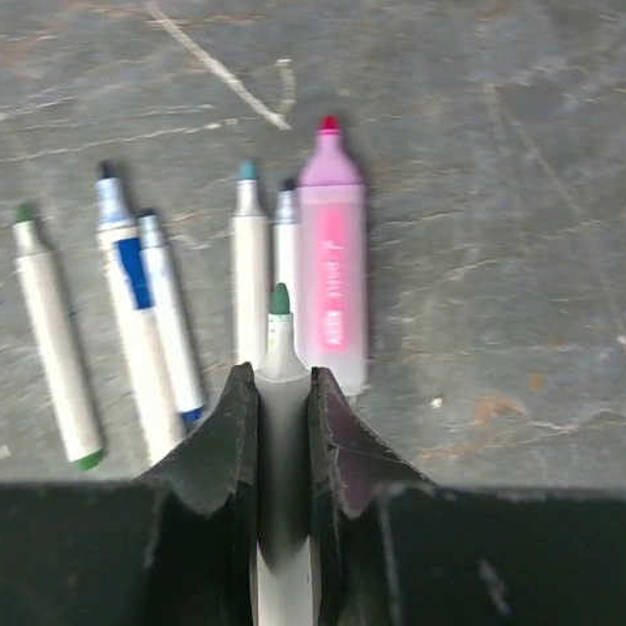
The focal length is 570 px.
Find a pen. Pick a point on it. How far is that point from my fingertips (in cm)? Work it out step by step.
Where the fingertips would meet: pixel (288, 378), depth ≈ 15.0 cm
Pen: pixel (50, 316), depth ≈ 23.1 cm
Forward = object depth - fingertip depth = 23.1 - 15.0 = 8.1 cm
Right of the fingertips ≈ -9.9 cm
Down from the fingertips ≈ -1.6 cm
Straight-line distance = √(forward² + right² + down²) = √(8.1² + (-9.9)² + (-1.6)²) = 12.9 cm
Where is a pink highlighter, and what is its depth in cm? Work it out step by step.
Pixel: (330, 188)
Edges: (301, 256), (364, 256)
Span in the image = 364 - 301 = 63 px
Actual span ≈ 2.3 cm
Distance = focal length × actual span / span in the image = 570 × 2.3 / 63 = 20.8 cm
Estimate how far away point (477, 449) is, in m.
0.224
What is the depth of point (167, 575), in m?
0.032
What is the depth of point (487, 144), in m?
0.204
